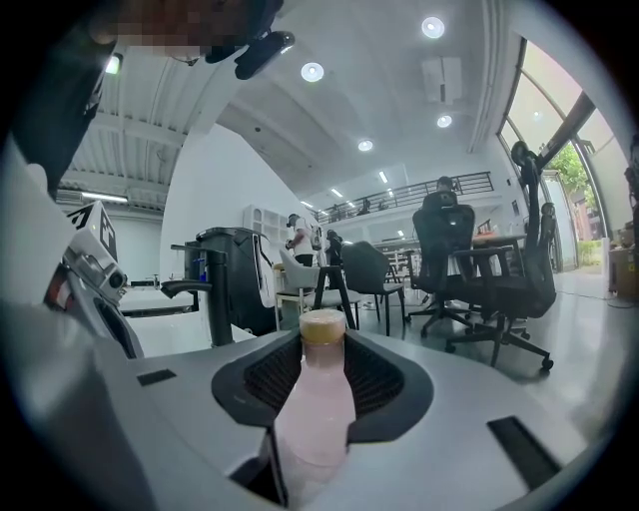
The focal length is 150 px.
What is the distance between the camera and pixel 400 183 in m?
5.888

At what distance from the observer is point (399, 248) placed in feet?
19.662

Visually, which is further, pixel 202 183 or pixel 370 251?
pixel 202 183

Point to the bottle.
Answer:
(317, 405)

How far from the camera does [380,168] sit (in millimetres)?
5987

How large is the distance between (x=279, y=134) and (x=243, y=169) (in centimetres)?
355.0

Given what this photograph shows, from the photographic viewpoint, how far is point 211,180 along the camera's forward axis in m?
2.026

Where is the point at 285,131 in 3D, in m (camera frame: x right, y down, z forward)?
(-1.383, -4.717, 4.695)

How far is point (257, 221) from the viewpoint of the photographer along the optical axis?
8.884 feet

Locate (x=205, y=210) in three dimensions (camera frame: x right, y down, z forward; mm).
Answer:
(-1805, -698, 1947)

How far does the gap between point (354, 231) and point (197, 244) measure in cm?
600.1

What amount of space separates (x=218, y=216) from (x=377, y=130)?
6.202m

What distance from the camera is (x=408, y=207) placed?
523.6cm

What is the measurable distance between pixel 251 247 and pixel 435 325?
6.365 feet

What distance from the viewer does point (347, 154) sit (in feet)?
18.977

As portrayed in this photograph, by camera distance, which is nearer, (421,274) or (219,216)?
(421,274)

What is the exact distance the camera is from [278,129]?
14.899 ft

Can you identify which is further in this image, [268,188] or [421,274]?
[268,188]
